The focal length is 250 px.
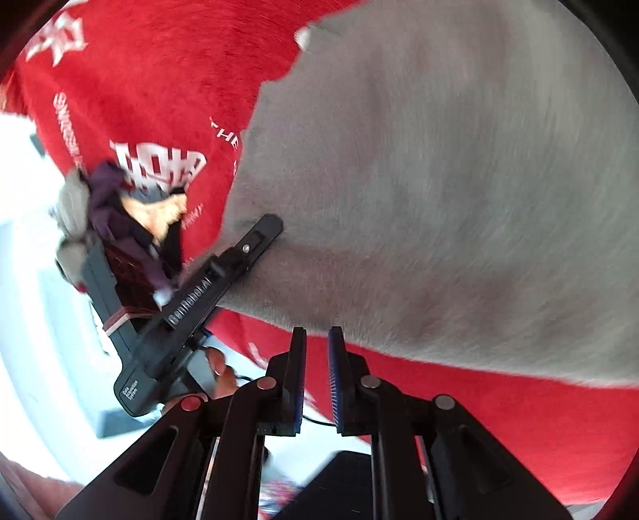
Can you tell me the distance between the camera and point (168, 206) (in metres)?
0.689

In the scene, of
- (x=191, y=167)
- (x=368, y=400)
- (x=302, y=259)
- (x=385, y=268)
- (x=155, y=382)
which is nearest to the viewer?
(x=368, y=400)

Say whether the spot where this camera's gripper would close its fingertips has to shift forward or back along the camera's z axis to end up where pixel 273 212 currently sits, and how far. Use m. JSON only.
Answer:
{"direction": "forward", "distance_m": 0.059}

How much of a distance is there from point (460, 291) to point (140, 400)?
18.0cm

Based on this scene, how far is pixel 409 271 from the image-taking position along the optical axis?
132 mm

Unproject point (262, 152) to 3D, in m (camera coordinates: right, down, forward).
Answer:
(-0.047, -0.108, 0.202)

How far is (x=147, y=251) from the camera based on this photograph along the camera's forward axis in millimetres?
679

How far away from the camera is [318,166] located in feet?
0.546

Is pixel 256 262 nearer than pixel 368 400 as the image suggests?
No

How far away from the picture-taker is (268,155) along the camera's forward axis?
0.643 ft

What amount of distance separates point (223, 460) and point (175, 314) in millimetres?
103

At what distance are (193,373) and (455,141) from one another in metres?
0.203

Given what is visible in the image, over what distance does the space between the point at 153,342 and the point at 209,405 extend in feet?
0.209

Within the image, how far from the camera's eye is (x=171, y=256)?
74.0 centimetres

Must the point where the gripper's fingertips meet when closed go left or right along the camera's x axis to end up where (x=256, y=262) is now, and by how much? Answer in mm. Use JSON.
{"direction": "left", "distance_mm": 42}

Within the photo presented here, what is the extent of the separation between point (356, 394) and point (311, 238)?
0.115 m

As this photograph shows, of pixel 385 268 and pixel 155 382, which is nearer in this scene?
pixel 155 382

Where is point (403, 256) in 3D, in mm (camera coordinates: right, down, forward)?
(51, -9, 134)

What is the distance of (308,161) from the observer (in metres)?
0.171

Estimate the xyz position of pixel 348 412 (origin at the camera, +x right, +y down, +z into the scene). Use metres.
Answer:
(0.011, 0.045, 0.069)

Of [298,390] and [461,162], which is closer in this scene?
[298,390]

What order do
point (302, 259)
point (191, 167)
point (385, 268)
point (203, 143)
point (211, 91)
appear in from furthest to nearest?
point (191, 167)
point (203, 143)
point (211, 91)
point (302, 259)
point (385, 268)

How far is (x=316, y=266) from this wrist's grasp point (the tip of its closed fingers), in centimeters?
5.3

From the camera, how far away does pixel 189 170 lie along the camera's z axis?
23.80 inches

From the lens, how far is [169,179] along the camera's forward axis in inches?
23.41

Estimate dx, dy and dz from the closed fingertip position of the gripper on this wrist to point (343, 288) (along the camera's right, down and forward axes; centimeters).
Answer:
(1.7, -2.6, 2.3)
